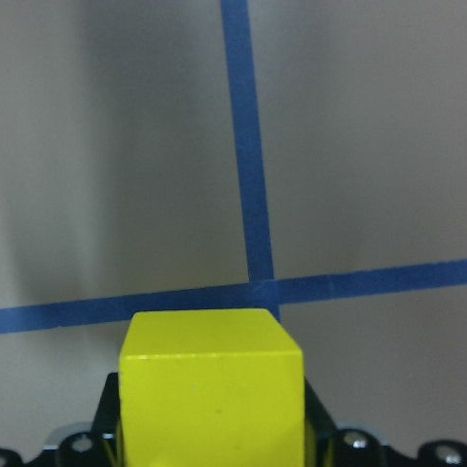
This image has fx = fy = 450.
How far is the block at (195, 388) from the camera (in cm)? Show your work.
Physical size ≈ 4.9 cm
Endpoints: (120, 388), (303, 388)
Size in the image = 303 − 120 = 183 px
Distance = focal length × physical size / size in the image = 450 × 4.9 / 183 = 12.0 cm
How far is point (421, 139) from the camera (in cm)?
16.9
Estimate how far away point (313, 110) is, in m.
0.169
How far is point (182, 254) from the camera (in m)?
0.175
